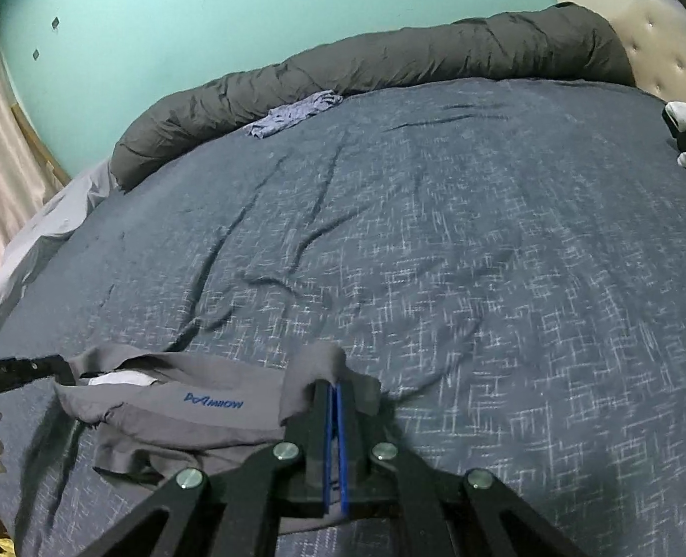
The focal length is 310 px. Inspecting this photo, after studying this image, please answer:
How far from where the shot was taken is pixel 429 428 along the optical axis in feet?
0.43

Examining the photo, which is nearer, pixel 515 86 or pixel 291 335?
pixel 291 335

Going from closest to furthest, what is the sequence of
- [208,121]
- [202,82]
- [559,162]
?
1. [559,162]
2. [208,121]
3. [202,82]

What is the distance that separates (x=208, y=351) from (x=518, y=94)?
718mm

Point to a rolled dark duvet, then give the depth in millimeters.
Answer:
(384,64), 661 millimeters

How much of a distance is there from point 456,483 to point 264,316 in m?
0.19

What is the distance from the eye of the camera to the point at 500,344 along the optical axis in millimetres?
159

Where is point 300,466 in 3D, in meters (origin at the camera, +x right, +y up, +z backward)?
(-0.011, -0.050, -0.070)

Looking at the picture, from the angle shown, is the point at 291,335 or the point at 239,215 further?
the point at 239,215

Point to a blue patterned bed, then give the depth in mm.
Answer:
[482, 270], 202 mm

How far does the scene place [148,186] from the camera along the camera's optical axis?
756 mm

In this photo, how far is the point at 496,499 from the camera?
0.170 feet

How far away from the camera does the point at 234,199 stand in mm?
411

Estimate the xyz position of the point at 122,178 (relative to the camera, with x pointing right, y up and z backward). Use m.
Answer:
(-0.751, 0.372, -0.825)

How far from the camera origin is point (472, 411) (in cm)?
13.3

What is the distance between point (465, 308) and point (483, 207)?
0.12m

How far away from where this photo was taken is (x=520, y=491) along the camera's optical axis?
93 millimetres

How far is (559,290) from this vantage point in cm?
16.7

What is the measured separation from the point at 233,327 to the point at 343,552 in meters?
0.18
